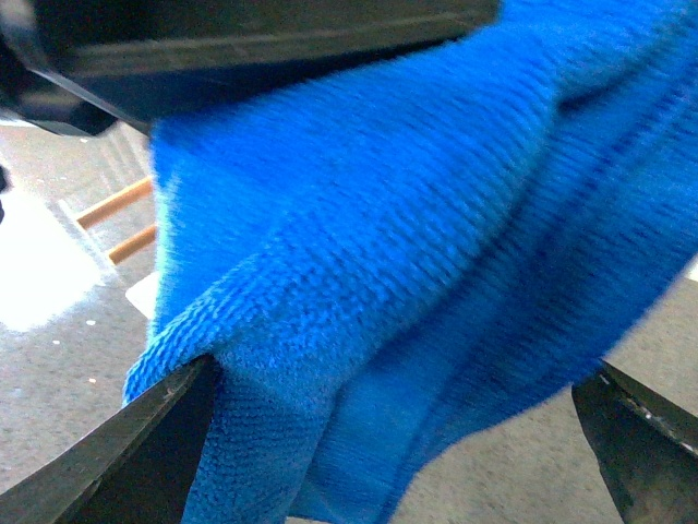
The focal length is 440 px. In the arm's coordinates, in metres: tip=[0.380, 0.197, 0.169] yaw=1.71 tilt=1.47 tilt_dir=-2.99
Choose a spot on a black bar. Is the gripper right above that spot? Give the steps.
Black bar: pixel (250, 38)
Going straight down, the gripper lands at: (383, 364)
Error right in the picture ≈ -0.011 m
Error up in the picture ≈ 0.014 m
Picture right, in the arm's axes = (cos(yaw), sin(yaw)) = (cos(1.71), sin(1.71)) = (-0.139, 0.990)
Picture up, in the arm's axes = (-sin(yaw), cos(yaw)) = (-0.990, -0.139)
Move = error right × picture right + error up × picture up = -0.011 × (-0.139, 0.990) + 0.014 × (-0.990, -0.139) = (-0.012, -0.013) m
Goal = tip + move = (0.380, 0.197) + (-0.012, -0.013) = (0.368, 0.184) m
Length of the move = √((-0.012)² + (-0.013)²) = 0.018 m
Lined up (within 0.02 m)? 0.018 < 0.02, so yes
